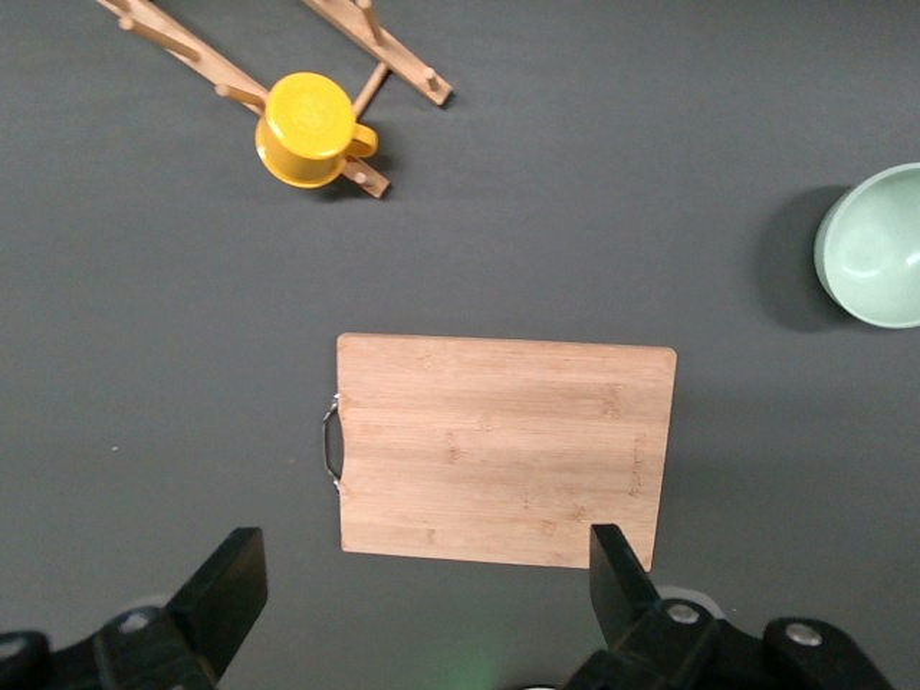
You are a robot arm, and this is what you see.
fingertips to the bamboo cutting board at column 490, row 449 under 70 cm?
yes
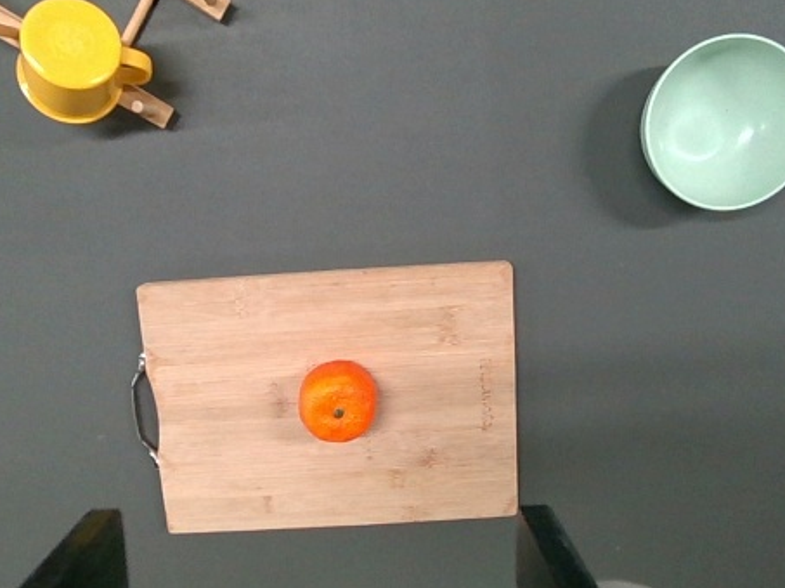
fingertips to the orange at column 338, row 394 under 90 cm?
yes
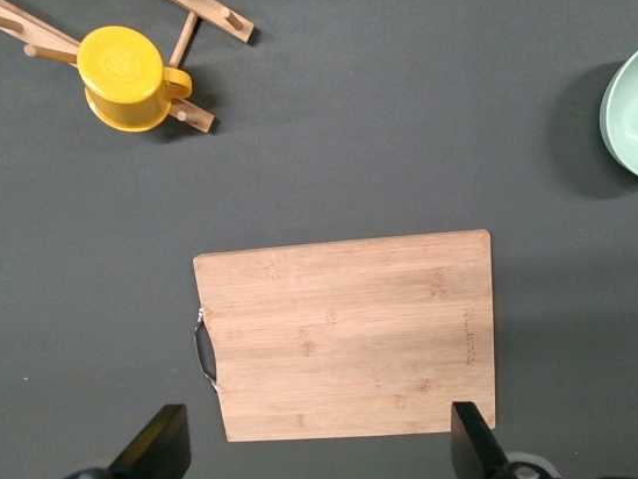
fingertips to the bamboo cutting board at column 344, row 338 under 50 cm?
yes
